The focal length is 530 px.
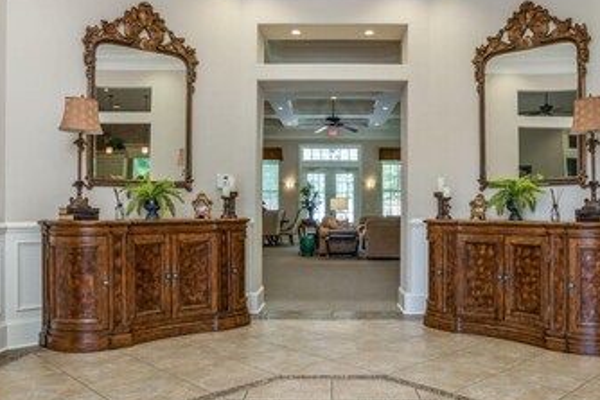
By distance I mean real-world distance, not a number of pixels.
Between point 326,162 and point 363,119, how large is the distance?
9.98ft

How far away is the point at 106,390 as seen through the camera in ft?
10.0

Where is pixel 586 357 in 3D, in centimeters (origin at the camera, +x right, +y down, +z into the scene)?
(201, 111, 358)

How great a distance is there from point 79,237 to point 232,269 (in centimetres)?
130

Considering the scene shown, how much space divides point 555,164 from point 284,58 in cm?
470

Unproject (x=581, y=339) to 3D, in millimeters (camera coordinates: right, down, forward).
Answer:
(2012, 1005, 3655)

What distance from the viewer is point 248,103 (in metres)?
5.32

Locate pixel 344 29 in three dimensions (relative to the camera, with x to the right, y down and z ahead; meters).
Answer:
(0.46, -1.73, 5.52)

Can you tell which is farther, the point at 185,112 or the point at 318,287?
the point at 318,287

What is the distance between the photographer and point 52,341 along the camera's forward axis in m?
3.96

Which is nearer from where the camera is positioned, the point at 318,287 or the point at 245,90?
the point at 245,90

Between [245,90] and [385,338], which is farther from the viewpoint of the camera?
[245,90]

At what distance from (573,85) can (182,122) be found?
3376mm

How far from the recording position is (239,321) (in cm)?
468

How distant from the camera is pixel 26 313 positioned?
162 inches

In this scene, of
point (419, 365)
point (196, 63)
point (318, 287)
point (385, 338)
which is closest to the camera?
point (419, 365)

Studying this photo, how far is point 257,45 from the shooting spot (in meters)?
5.43

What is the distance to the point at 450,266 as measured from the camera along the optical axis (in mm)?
4466

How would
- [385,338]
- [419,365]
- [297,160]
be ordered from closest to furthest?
[419,365] → [385,338] → [297,160]

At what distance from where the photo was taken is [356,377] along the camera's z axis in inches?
127

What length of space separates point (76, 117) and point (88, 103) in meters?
0.14

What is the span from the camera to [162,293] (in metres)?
4.27

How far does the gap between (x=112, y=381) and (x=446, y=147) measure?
351 centimetres
